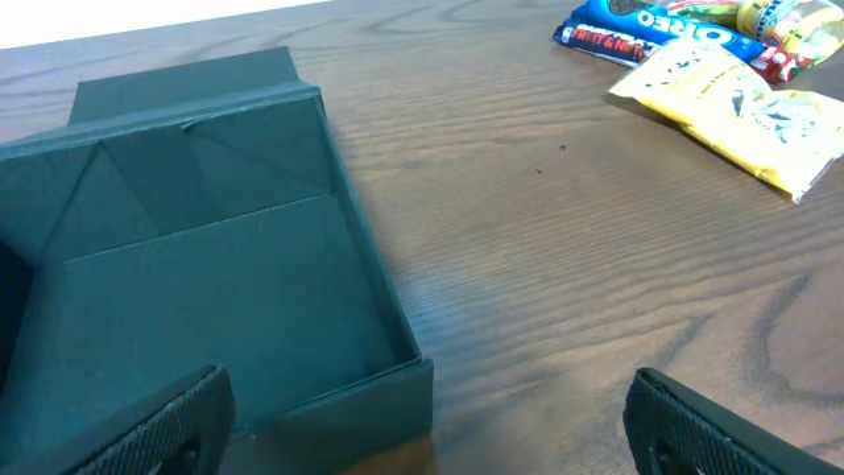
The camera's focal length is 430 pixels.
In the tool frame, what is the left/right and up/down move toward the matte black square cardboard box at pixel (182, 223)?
Left by 15.8 centimeters / down by 4.2 centimeters
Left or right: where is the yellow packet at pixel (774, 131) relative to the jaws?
Right
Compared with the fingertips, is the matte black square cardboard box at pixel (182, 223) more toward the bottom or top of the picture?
Top
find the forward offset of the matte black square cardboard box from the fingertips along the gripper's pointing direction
18.3 centimeters
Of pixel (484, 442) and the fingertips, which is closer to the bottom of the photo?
Pixel (484, 442)
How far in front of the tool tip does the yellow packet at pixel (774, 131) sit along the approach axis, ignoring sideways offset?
23.9 centimeters
